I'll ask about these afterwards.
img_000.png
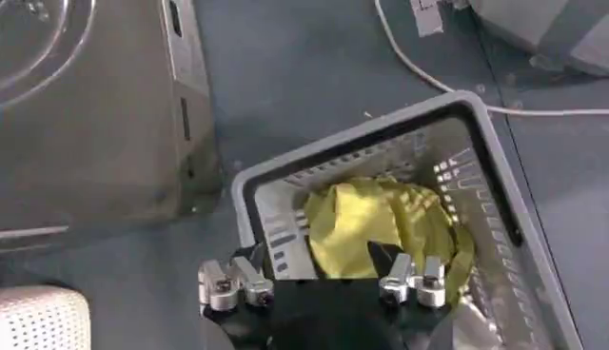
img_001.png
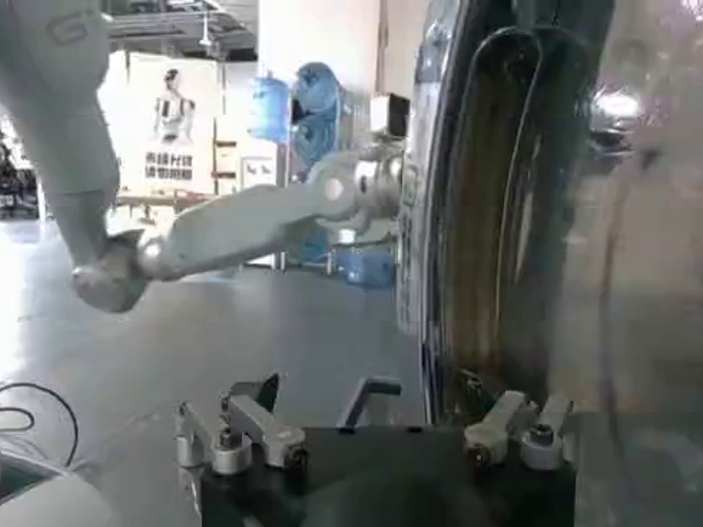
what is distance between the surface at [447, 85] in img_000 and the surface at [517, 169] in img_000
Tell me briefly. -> Estimated: 6.4 inches.
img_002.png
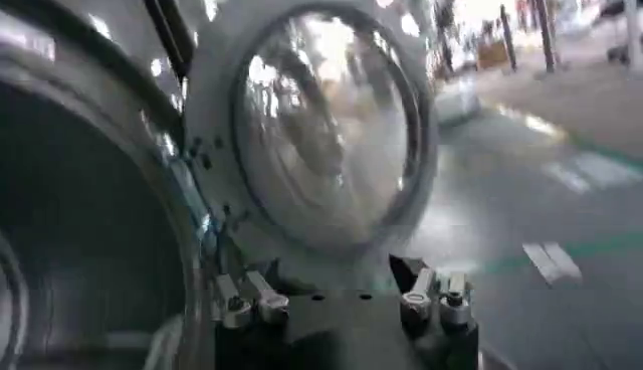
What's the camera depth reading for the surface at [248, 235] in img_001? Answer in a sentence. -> It's roughly 21.3 inches from the lens.
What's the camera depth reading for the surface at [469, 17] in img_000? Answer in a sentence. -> It's roughly 19.0 inches from the lens.
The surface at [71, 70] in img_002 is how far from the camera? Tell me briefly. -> Somewhere near 13.8 inches.
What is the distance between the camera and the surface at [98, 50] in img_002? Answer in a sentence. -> It's roughly 14.4 inches from the lens.
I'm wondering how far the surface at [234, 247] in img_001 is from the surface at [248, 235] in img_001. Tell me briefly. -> Estimated: 0.9 inches.
